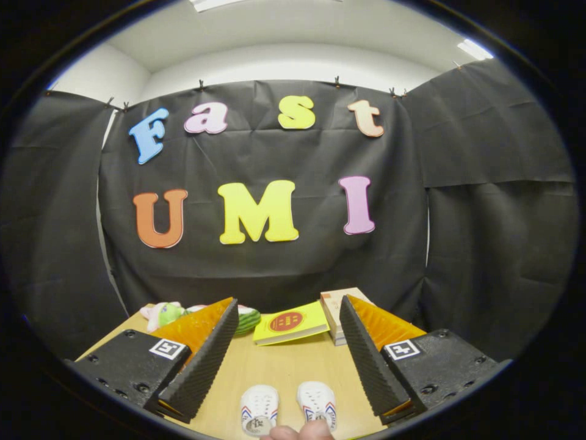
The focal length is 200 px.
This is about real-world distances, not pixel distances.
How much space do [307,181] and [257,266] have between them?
0.47m

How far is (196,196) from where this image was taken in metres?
0.80

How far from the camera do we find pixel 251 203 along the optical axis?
82.2 cm

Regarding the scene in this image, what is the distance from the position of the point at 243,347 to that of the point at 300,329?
224 millimetres

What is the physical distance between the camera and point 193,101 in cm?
75.7

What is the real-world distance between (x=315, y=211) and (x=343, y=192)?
162 mm

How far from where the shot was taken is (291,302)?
33.22 inches

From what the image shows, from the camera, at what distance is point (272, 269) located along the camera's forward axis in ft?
2.72

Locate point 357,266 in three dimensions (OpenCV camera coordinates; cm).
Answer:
(30.4, 24.8, 86.9)

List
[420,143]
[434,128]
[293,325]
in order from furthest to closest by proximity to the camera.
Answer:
[420,143] → [434,128] → [293,325]

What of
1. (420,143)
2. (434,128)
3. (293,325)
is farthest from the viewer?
(420,143)

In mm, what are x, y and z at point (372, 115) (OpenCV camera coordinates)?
(421, -636, 841)

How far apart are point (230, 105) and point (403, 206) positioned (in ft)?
3.42

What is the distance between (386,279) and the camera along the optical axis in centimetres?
87.7

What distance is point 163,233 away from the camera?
0.78 metres

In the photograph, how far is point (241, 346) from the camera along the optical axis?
0.53 meters

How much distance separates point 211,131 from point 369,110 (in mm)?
822

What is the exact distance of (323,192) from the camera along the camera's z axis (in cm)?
84.1

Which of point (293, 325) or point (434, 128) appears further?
point (434, 128)

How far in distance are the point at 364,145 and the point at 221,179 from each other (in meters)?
0.70

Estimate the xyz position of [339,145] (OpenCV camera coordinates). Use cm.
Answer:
(21.6, -39.6, 82.9)

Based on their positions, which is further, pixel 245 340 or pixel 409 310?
pixel 409 310

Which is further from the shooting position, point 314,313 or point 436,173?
point 436,173
